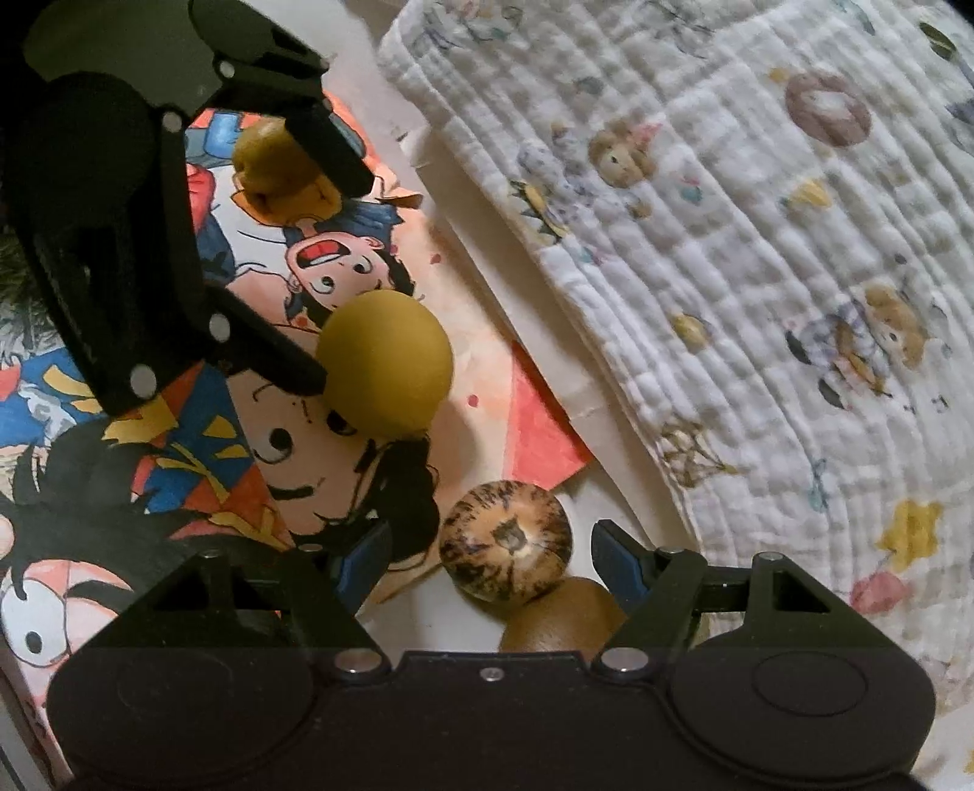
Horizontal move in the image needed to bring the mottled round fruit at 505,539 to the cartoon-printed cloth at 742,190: right.
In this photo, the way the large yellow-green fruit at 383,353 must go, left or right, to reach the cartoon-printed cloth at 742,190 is right.
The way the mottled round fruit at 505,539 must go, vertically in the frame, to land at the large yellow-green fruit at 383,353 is up.
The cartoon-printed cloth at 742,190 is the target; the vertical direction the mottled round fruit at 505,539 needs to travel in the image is up.
